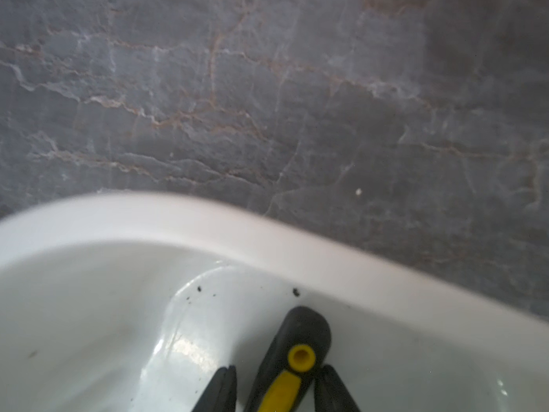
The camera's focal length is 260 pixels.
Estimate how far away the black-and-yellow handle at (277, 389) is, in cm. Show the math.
Physical span ~ 1.5 cm
Opposite edges: (255, 378), (300, 401)
Span in pixels = sqrt((300 - 255)**2 + (401 - 378)**2) = 51 px
Distance from the camera = focal length * physical span / span in pixels = 260 * 1.5 / 51 = 7.6 cm
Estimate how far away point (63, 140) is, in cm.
10.3
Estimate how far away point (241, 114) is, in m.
0.10
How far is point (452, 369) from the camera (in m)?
0.09
